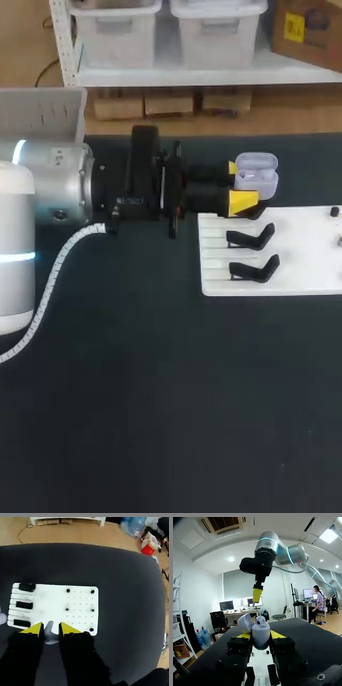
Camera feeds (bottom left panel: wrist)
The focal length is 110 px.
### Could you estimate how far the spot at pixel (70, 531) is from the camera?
1253mm

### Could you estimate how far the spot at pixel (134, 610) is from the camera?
363mm

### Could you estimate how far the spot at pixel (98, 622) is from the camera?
335mm

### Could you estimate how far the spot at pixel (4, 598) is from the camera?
297mm

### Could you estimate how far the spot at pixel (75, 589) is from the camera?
337mm

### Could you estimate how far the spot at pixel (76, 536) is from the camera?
1252mm

